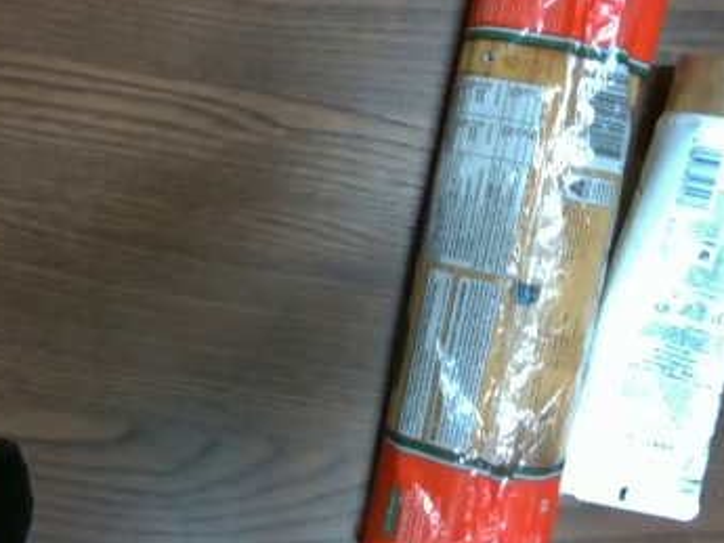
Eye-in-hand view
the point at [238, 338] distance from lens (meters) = 0.325
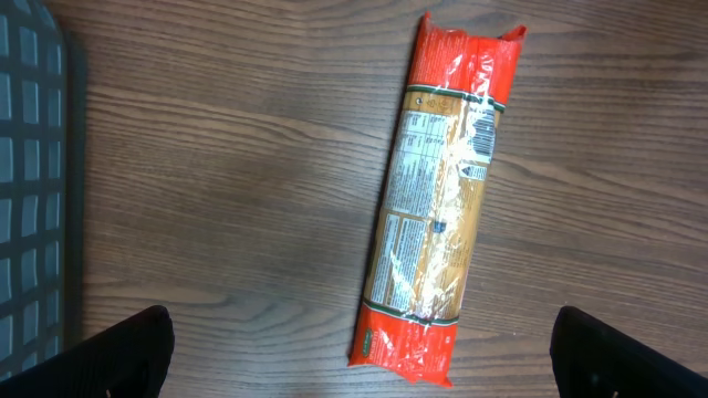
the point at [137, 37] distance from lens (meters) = 0.296
